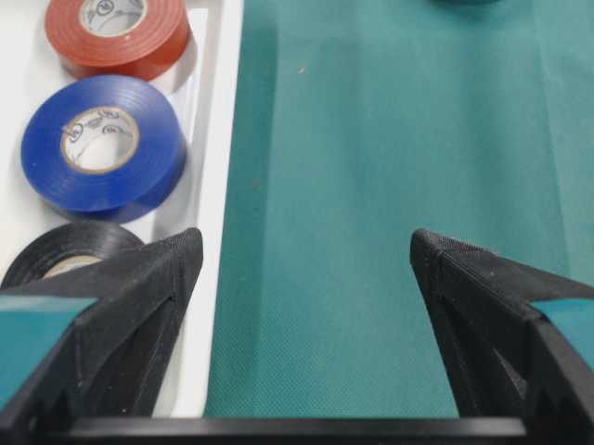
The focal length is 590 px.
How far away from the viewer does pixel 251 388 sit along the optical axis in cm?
24.5

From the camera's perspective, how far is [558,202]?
274 mm

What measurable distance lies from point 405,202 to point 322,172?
0.138 ft

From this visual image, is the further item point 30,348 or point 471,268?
point 471,268

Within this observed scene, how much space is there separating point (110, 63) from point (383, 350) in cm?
18.9

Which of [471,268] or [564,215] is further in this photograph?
[564,215]

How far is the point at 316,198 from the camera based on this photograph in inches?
11.07

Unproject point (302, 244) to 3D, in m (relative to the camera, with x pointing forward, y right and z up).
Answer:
(0.272, 0.007, -0.012)

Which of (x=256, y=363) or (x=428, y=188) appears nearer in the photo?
(x=256, y=363)

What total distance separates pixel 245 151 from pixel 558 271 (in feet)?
0.508

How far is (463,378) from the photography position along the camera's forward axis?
0.418 feet

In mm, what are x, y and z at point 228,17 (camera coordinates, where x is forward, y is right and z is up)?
(274, -27, 94)

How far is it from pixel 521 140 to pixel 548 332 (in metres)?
0.220

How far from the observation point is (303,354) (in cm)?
25.1

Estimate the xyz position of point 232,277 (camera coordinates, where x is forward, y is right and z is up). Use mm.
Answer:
(266, -24, -27)

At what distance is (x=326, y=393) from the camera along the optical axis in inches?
9.58

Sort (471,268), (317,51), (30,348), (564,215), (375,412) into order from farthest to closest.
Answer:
(317,51) > (564,215) > (375,412) > (471,268) > (30,348)

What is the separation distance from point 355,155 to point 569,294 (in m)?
0.192

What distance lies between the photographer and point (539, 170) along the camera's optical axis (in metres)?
0.281

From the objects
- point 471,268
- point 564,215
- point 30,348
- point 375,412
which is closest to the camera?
point 30,348

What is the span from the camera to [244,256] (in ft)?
0.887

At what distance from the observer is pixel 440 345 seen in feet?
0.459

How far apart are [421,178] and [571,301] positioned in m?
0.188
